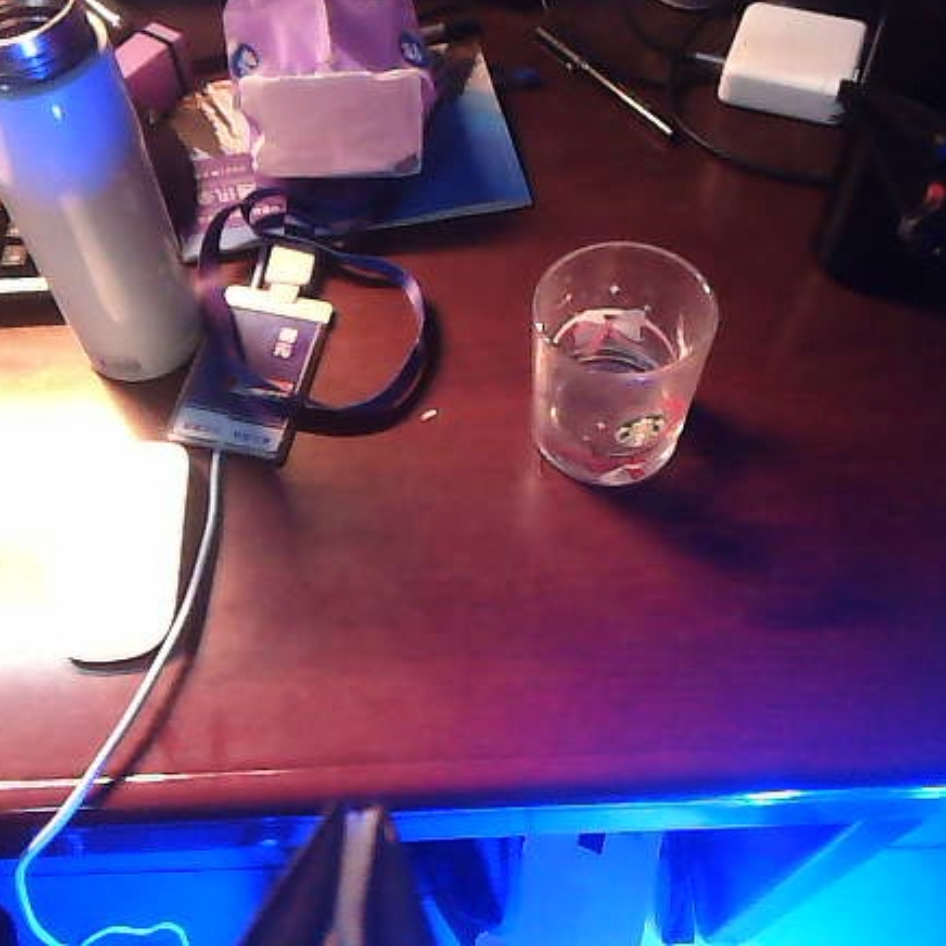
grip width for the cup at pixel (x=625, y=315) = 71 mm
the cup at pixel (x=625, y=315) major axis length = 113 mm
the white bottle at pixel (x=29, y=72) distance from lens = 369 mm
true distance the white bottle at pixel (x=29, y=72) to the cup at pixel (x=625, y=315) = 266 mm
